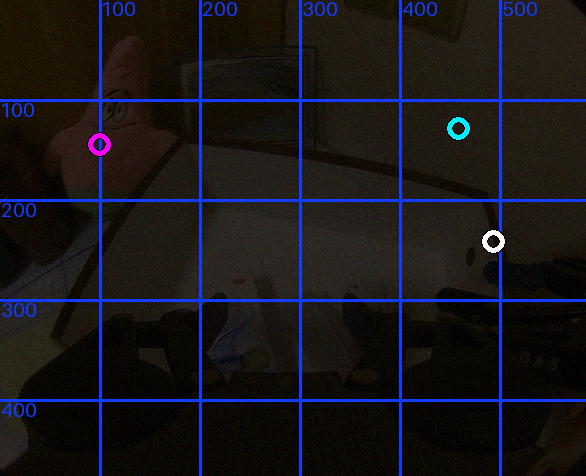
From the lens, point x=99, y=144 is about 25.2 cm away.
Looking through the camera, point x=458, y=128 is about 23.8 cm away.
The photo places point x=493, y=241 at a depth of 20.4 cm.
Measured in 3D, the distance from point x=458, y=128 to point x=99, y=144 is 40.5 cm.
